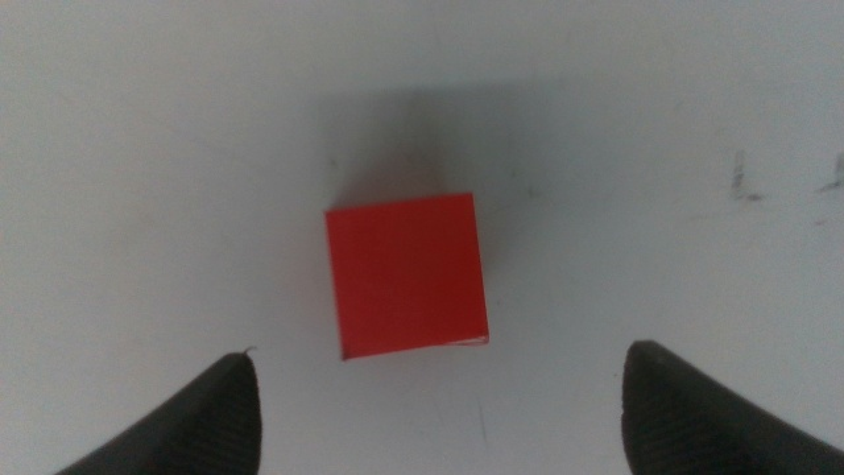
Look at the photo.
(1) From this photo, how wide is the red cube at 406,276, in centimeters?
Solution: ~5.0cm
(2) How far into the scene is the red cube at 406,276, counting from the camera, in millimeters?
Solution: ~194mm
